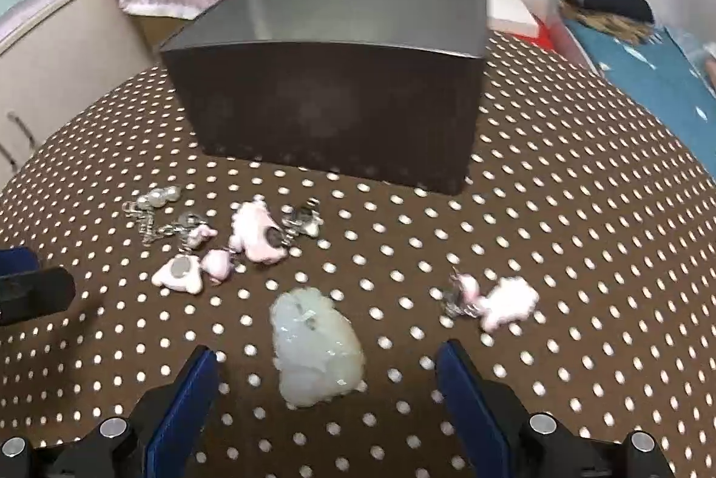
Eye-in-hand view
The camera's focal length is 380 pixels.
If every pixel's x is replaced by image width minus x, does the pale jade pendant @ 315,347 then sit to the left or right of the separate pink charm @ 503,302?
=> right
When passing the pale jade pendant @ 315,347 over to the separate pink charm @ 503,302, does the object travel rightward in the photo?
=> yes
